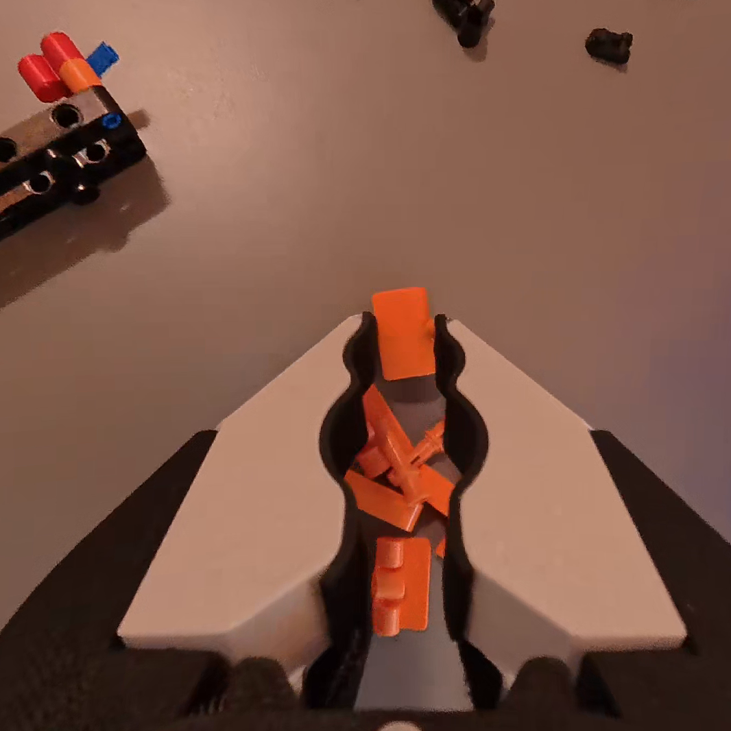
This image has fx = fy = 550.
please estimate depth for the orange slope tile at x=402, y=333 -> 151 mm
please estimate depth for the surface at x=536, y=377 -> 163 mm
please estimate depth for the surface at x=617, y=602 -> 64 mm
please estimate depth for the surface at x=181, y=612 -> 67 mm
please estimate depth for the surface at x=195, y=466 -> 88 mm
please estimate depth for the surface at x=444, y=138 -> 170 mm
